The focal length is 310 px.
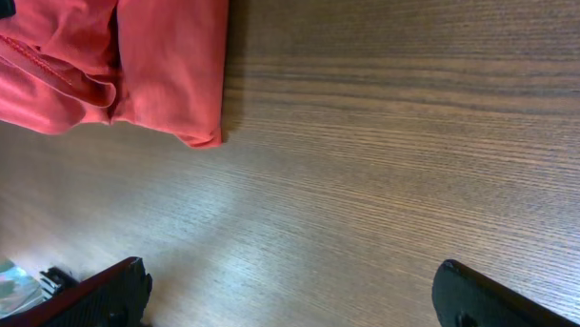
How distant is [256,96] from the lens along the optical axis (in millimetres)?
269

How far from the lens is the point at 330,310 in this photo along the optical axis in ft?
0.86

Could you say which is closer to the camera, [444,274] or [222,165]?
[444,274]

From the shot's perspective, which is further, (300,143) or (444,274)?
(300,143)

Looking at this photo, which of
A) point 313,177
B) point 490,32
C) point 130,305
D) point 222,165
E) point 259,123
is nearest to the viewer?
point 130,305

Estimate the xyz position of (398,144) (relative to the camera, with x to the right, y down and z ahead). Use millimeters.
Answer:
(74, -13, 211)

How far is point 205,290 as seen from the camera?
0.35m

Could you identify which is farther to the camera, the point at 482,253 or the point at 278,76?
the point at 278,76

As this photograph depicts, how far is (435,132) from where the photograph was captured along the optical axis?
19.7cm

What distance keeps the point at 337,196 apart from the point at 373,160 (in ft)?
0.14

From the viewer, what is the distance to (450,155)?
0.639ft

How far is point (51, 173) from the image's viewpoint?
0.53 metres

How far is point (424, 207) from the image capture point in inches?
8.19

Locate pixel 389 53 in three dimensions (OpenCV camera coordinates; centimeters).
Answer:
(6.6, -7.3, 20.5)

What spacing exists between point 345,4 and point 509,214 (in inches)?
6.81

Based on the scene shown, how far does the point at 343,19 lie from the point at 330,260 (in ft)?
0.61

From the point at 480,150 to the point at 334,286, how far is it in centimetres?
15.2

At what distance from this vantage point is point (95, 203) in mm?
457

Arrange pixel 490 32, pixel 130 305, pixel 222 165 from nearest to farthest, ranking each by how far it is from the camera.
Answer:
1. pixel 130 305
2. pixel 490 32
3. pixel 222 165

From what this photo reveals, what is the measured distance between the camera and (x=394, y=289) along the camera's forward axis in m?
0.23

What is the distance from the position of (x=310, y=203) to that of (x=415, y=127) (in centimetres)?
10.2

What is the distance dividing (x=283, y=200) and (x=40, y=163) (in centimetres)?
51.9

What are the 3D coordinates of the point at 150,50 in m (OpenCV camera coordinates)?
(-0.128, -0.105, 0.283)
